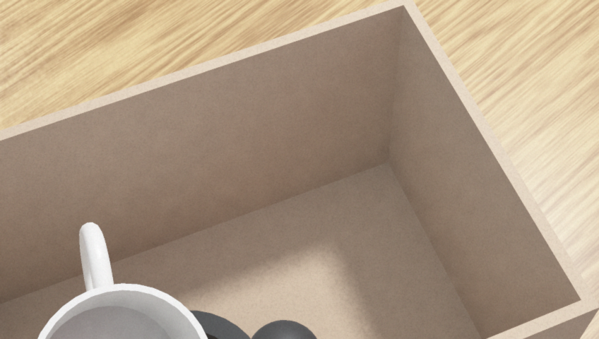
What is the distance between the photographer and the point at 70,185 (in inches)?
20.88

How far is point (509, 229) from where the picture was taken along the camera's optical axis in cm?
47.6

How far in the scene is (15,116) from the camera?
68.8cm

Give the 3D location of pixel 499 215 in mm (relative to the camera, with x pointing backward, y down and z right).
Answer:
(-482, 23, 103)

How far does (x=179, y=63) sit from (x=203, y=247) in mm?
159

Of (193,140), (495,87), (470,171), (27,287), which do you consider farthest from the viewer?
(495,87)

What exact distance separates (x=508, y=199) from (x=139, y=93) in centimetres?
19.6

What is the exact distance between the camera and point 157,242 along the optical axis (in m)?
0.623

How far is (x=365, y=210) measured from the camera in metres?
0.637

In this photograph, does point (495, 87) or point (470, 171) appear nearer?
point (470, 171)

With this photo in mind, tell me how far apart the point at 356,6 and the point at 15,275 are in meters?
0.329

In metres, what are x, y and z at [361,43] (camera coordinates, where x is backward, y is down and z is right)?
(-0.526, -0.071, 0.035)

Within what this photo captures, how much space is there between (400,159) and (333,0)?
17.5 centimetres

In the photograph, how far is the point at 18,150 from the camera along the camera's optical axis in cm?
48.6

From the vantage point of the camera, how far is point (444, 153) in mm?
532

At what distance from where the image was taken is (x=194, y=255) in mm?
623

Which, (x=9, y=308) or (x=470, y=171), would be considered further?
(x=9, y=308)
